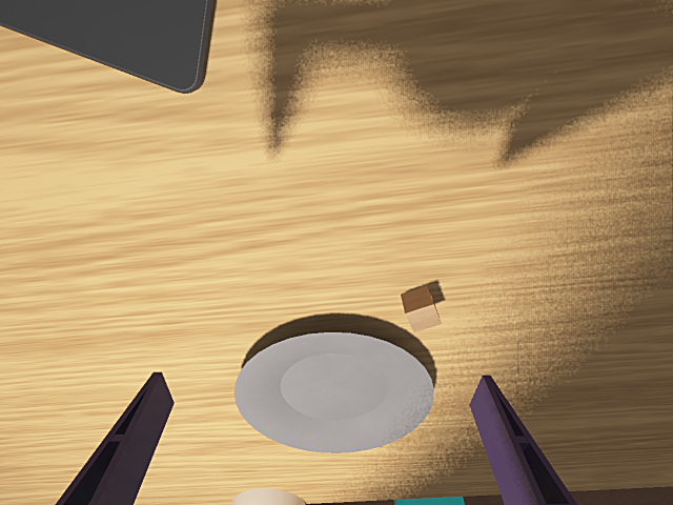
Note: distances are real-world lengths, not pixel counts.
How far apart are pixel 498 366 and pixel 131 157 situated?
29.6 centimetres

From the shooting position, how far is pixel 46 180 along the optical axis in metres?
0.191

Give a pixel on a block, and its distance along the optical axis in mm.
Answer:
(420, 309), 217 mm

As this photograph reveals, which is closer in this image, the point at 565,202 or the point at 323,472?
the point at 565,202

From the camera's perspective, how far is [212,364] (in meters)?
0.276

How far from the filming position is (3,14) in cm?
14.2

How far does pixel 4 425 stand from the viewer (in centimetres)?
32.5

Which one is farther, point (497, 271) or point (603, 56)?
point (497, 271)

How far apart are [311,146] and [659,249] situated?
0.226 m

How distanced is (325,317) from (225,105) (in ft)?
0.493

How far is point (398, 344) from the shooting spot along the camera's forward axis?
0.262 meters

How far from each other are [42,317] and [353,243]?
0.233 m

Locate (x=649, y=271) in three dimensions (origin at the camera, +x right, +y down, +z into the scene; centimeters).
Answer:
(20.5, 1.3, 22.4)

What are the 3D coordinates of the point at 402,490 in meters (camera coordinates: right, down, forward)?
(0.077, 0.278, 0.397)

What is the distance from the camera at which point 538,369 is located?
278 mm

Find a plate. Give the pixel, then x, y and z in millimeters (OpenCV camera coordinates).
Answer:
(333, 392), at (-2, 119, 289)

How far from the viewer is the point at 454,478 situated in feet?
1.246

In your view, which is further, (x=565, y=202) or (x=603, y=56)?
(x=565, y=202)

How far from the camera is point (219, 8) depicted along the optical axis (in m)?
0.148
